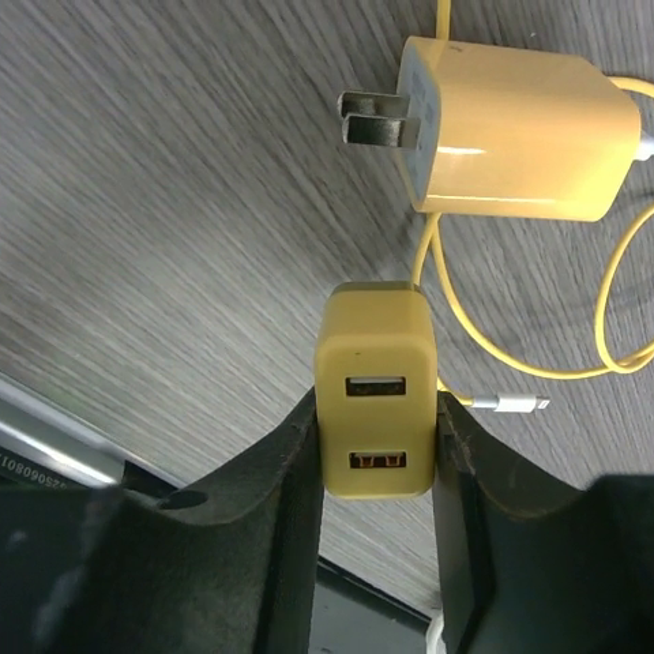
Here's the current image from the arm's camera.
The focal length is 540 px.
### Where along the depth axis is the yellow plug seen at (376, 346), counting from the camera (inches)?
4 inches

